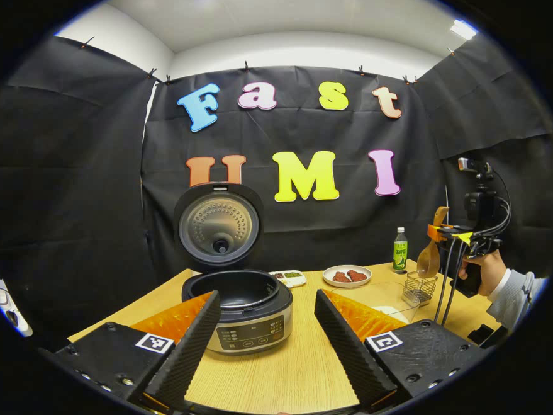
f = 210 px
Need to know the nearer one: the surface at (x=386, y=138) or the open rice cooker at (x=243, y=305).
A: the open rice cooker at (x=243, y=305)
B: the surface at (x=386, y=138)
A
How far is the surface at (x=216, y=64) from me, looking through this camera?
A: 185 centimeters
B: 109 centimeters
B
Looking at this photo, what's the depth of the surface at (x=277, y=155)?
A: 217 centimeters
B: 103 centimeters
B
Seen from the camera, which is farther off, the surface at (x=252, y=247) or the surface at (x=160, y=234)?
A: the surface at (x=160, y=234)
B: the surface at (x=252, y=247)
A
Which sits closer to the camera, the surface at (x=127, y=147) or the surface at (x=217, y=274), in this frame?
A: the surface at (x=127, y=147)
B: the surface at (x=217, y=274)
B
